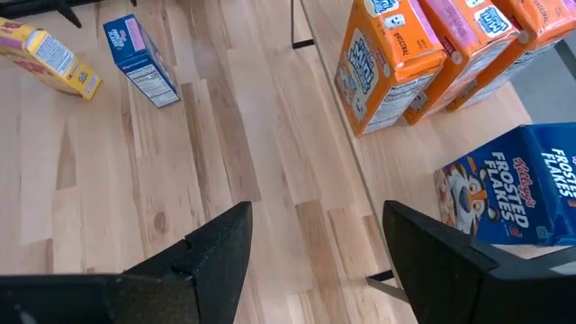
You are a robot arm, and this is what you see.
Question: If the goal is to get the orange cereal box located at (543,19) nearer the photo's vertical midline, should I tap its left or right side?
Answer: Right.

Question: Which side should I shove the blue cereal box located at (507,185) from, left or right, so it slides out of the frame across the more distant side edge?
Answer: Right.

